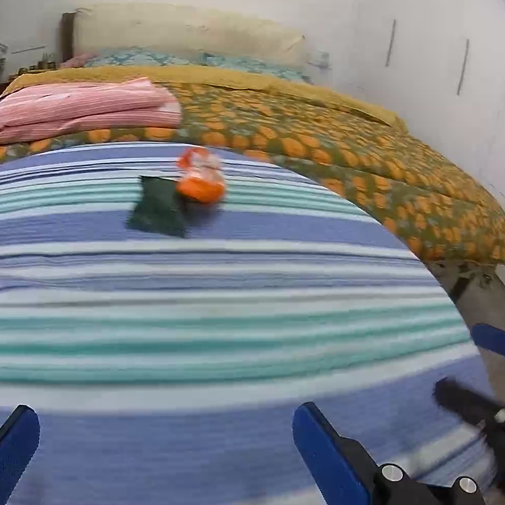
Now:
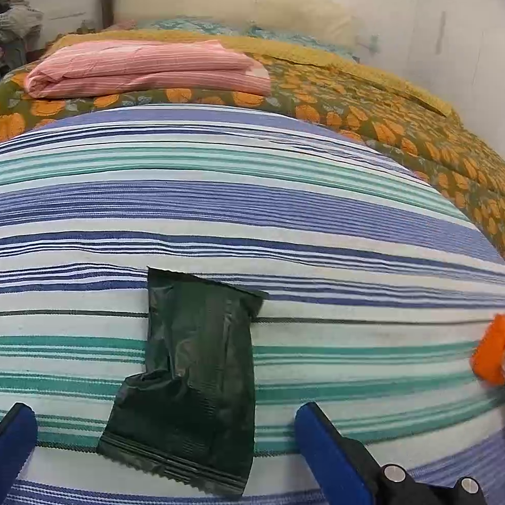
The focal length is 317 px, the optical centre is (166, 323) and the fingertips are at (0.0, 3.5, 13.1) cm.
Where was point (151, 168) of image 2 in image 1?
[73, 203]
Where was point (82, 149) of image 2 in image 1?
[13, 191]
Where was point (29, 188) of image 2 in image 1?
out of view
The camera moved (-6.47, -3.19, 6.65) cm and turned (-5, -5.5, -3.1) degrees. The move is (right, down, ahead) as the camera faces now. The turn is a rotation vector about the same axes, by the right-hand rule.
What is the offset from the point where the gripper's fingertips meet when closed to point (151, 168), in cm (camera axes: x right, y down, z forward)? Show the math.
In image 1: (73, 203)
Lens distortion: too large to triangulate
Depth ~ 22.1 cm
Right of the camera ~ -1.1 cm
Down from the camera ~ -11.9 cm
From the fingertips = (right, down, depth) - fingertips = (-1.1, -11.9, 22.1) - (0.0, 3.5, 13.1) = (-1.1, -15.4, 9.0) cm
Between the fingers? no
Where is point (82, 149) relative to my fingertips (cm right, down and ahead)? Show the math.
In image 1: (13, 191)
Lens distortion: too large to triangulate
Depth ~ 24.6 cm
Right of the camera ~ -7.5 cm
Down from the camera ~ -15.6 cm
From the fingertips = (right, down, depth) - fingertips = (-7.5, -15.6, 24.6) - (0.0, 3.5, 13.1) = (-7.5, -19.1, 11.5) cm
Between the fingers? no
